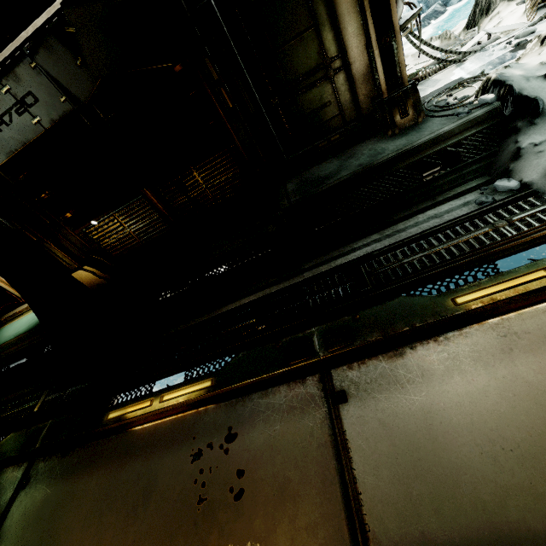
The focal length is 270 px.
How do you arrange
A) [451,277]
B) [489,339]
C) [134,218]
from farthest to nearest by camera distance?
[134,218]
[451,277]
[489,339]

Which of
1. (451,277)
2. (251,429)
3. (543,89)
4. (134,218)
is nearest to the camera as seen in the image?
(251,429)

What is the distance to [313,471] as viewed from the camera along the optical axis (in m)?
1.80

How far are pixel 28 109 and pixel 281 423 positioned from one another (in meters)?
4.65

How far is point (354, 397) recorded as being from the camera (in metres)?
1.99

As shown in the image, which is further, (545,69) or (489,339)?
(545,69)

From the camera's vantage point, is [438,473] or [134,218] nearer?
[438,473]

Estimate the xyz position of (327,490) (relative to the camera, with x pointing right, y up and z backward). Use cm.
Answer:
(34, -135, -170)

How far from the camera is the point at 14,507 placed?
281cm

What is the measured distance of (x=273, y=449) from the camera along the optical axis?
2.01 m

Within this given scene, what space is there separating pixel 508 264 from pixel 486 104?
2885 mm

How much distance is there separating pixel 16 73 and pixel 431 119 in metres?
4.90

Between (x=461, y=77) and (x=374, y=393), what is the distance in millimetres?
4280

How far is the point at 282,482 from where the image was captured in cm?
184

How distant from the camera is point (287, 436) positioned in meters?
2.03

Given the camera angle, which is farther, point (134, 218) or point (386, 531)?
point (134, 218)

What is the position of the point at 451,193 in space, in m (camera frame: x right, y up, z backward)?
(1.92, 0.85, -2.93)

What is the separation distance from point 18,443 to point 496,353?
17.1 ft

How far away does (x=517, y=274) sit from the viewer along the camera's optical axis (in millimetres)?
1997

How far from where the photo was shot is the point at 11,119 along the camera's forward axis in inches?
136

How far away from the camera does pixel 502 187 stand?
2600 mm

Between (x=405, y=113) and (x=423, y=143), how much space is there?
0.58 meters

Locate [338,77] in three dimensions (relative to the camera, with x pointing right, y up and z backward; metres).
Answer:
(0.81, 2.43, -3.39)
